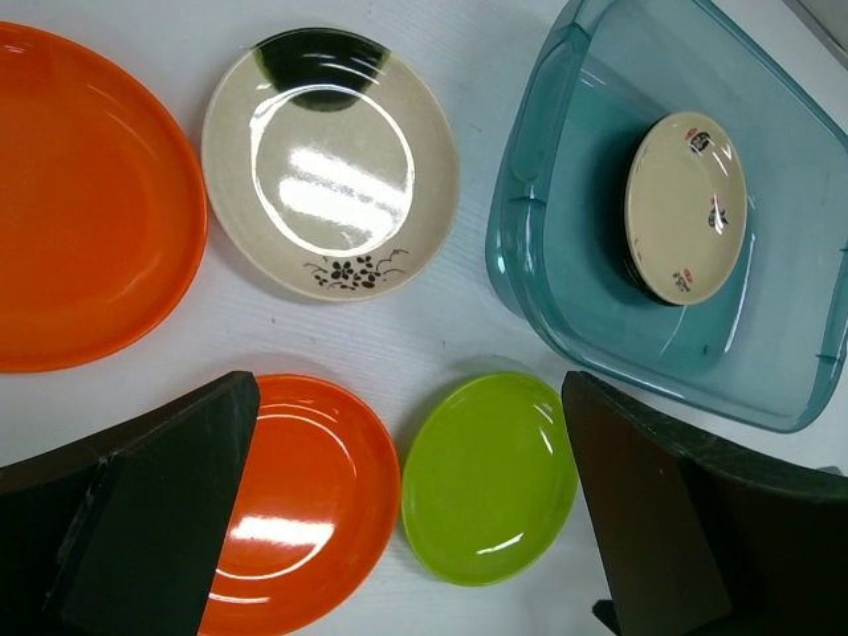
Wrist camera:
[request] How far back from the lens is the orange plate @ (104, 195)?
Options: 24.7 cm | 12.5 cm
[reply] 24.7 cm
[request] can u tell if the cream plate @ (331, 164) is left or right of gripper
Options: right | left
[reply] left
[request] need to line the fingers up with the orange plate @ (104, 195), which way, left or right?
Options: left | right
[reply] left
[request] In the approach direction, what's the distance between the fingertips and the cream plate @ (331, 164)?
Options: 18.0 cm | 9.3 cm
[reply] 18.0 cm
